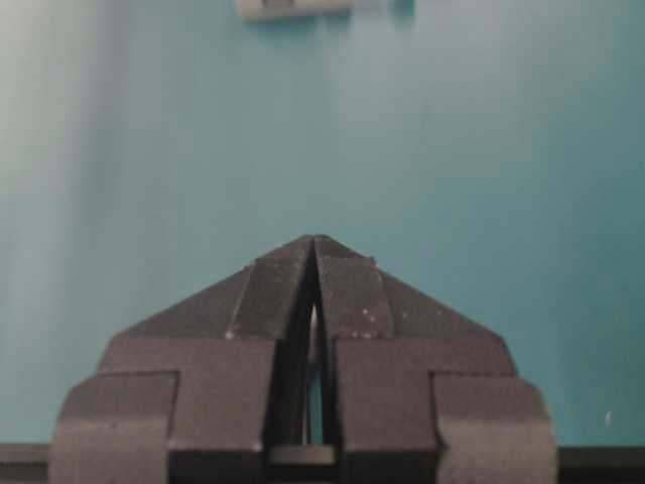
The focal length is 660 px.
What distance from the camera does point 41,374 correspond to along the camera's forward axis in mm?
264

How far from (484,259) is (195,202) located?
12.9cm

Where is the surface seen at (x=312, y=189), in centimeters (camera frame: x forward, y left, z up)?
(29.3, 0.2, 2.8)

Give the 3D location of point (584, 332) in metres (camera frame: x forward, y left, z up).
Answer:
(0.256, -0.104, -0.032)

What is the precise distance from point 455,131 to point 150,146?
141 mm

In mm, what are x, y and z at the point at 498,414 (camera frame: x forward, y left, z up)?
(73, -20, -18)

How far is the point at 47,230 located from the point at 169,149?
0.065 m

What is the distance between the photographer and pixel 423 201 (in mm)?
288

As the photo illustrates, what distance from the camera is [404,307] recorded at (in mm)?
99

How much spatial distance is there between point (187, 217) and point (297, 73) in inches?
3.49

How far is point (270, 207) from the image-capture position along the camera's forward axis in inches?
11.43

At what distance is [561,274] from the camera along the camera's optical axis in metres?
0.267

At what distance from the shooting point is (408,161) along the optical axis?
297mm

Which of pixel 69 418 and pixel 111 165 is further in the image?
pixel 111 165

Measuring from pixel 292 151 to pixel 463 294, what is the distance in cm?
10.1

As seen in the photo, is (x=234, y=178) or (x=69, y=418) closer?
(x=69, y=418)

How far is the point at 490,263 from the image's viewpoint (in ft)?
0.894

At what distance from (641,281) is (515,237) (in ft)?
0.171

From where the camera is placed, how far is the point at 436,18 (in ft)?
1.056

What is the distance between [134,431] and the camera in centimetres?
7.0
